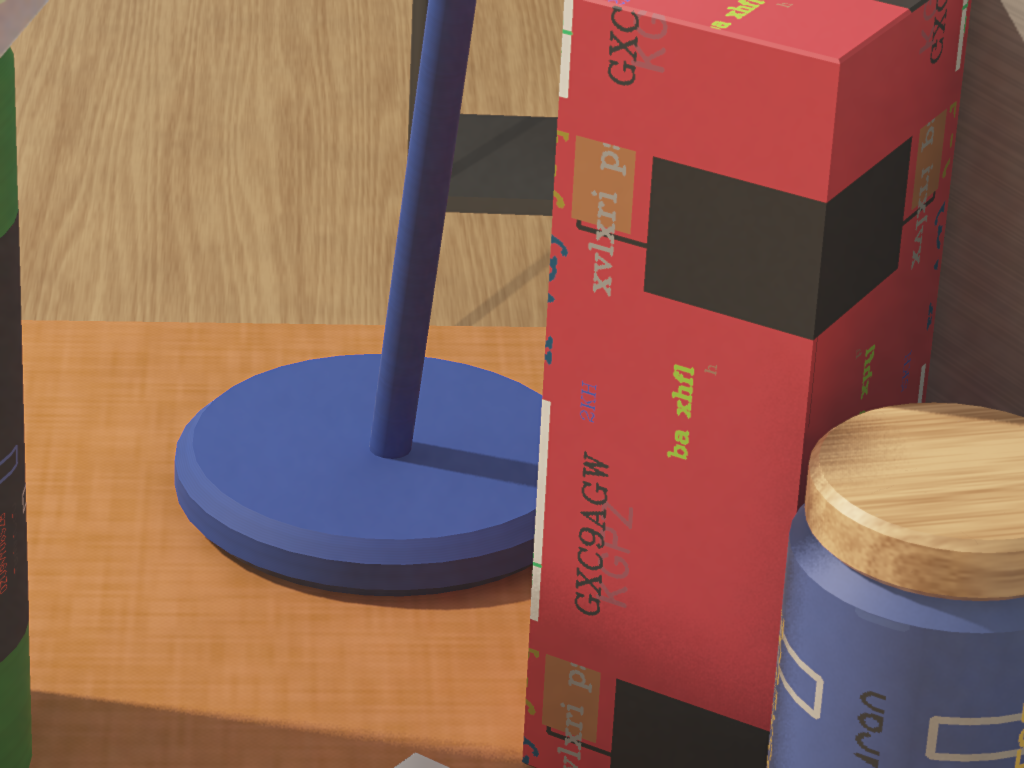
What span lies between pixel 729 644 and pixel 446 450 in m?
0.18

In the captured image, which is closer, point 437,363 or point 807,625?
point 807,625

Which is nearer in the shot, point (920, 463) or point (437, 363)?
point (920, 463)

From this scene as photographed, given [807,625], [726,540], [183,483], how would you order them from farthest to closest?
1. [183,483]
2. [726,540]
3. [807,625]

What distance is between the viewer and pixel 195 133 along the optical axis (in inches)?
130.93

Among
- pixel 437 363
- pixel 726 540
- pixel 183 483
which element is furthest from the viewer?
pixel 437 363

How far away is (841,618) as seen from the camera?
2.359 ft

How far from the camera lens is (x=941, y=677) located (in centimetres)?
71.3

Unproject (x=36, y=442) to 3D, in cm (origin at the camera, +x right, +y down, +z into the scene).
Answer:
(-14.0, 1.7, 98.2)

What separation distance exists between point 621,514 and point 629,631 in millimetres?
32

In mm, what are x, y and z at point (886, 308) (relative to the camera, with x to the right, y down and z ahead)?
(88, -18, 787)

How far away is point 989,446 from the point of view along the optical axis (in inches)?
29.12

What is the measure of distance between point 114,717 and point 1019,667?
0.25m

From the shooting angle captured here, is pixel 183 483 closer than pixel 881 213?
No

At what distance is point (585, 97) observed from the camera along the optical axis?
0.76 m

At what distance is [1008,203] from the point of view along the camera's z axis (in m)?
0.79

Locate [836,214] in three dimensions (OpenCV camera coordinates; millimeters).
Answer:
(72, -38, 742)

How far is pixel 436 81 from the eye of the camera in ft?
2.80

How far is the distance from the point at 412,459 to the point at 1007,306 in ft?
0.70

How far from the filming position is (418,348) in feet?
3.01

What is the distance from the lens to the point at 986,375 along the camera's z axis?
80.9 cm

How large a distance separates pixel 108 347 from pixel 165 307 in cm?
195.0
